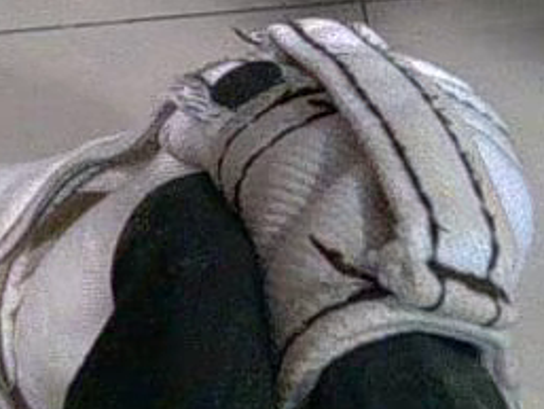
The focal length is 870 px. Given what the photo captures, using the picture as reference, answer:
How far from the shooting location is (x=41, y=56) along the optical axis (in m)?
0.816

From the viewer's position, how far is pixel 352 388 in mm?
62

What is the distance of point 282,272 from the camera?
7.0 centimetres

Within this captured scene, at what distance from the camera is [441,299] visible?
65 millimetres

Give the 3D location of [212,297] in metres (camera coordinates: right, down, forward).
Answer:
(-0.004, 0.007, 0.064)

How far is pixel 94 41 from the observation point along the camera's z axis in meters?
0.826

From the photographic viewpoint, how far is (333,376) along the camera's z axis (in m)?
0.063

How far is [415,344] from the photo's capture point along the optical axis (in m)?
0.063

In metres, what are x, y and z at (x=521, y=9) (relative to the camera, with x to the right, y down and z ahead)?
(0.247, -0.194, 0.879)

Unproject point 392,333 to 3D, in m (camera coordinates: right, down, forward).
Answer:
(0.009, 0.009, 0.064)

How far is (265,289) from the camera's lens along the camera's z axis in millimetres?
69

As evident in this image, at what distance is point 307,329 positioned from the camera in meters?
0.065
